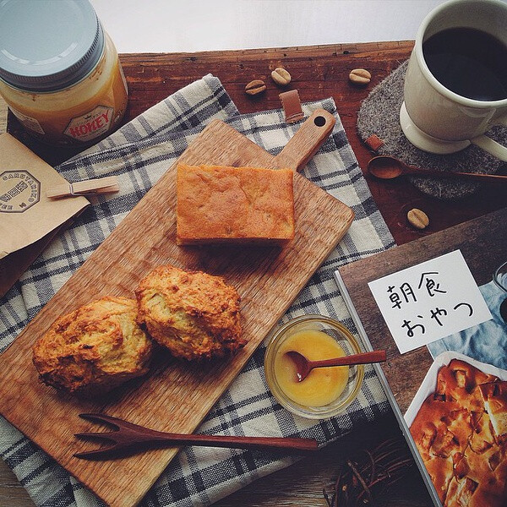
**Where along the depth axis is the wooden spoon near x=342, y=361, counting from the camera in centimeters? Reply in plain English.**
In camera coordinates, the wooden spoon near x=342, y=361 has a depth of 53.5 cm.

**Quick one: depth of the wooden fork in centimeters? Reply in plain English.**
The estimated depth of the wooden fork from the camera is 53.5 cm.

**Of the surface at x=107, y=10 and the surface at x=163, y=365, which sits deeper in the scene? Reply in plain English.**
Checking the surface at x=107, y=10 against the surface at x=163, y=365, the farther from the camera turns out to be the surface at x=107, y=10.

